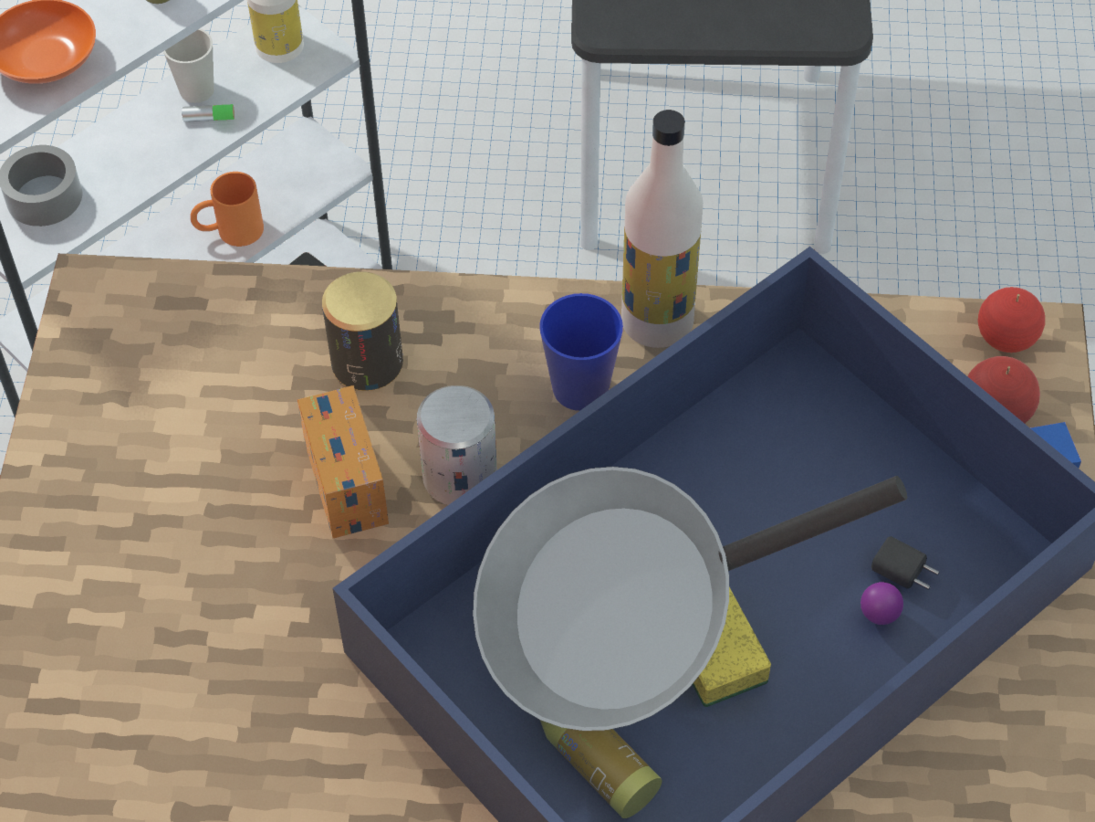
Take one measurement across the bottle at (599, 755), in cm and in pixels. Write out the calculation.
Real span ≈ 4.8 cm
Endpoints: (581, 774), (620, 736)
Apparent span = √((620 - 581)² + (774 - 736)²) = 54 px
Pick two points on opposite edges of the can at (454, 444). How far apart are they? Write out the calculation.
Real span ≈ 7.1 cm
Endpoints: (420, 448), (495, 440)
Apparent span = √((495 - 420)² + (448 - 440)²) = 75 px
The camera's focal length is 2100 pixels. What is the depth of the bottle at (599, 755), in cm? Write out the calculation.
Distance = focal length · real span / apparent span = 2100 · 4.8 / 54 = 186.7 cm
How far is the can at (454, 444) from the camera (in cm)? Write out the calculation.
Distance = focal length · real span / apparent span = 2100 · 7.1 / 75 = 198.8 cm
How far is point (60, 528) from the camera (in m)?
2.06
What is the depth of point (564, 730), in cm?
187.5
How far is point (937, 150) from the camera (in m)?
3.53
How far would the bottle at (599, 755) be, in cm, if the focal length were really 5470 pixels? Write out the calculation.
Distance = focal length · real span / apparent span = 5470 · 4.8 / 54 = 486.2 cm
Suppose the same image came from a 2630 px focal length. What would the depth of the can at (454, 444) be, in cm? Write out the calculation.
Distance = focal length · real span / apparent span = 2630 · 7.1 / 75 = 249.0 cm
